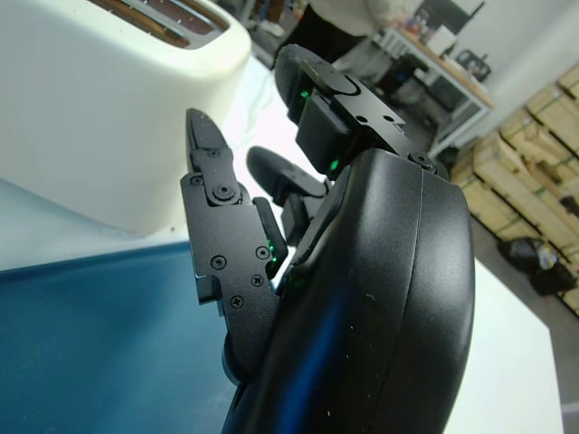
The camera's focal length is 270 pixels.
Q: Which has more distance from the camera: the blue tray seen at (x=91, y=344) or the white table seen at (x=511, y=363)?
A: the white table
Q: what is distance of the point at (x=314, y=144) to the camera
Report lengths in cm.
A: roughly 10.5 cm
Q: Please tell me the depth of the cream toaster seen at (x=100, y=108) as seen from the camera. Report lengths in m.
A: roughly 0.148 m
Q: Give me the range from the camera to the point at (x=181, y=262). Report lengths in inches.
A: roughly 9.5 in
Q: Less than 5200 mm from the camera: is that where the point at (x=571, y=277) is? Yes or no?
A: yes
